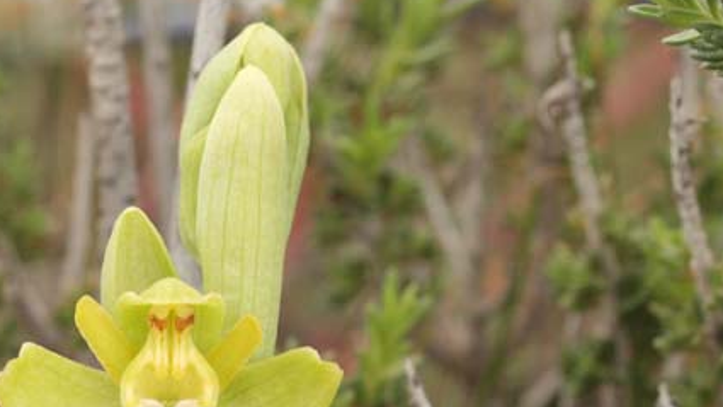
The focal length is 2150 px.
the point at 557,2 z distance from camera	22.8cm
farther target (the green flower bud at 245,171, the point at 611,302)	The point at 611,302
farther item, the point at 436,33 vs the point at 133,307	The point at 436,33
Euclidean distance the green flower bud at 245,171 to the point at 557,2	8.4cm
